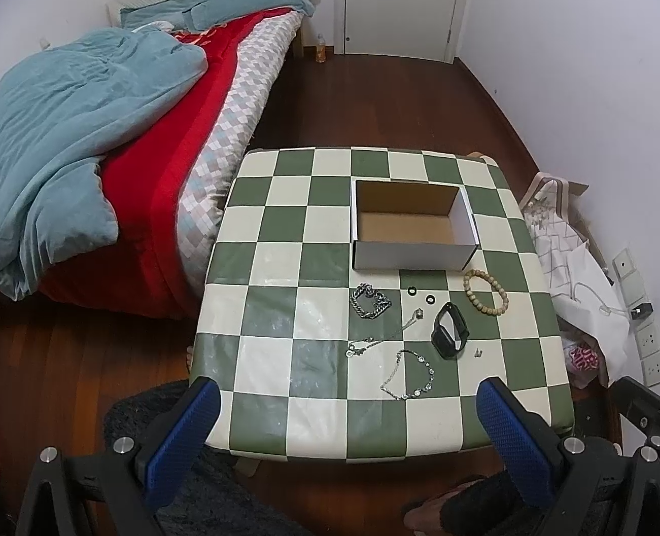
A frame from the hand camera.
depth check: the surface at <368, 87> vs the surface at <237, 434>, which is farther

The surface at <368, 87>

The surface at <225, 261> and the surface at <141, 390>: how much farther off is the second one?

Approx. 0.306 m

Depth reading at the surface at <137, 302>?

Approx. 0.650 m

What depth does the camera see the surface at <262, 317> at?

Approx. 0.432 m

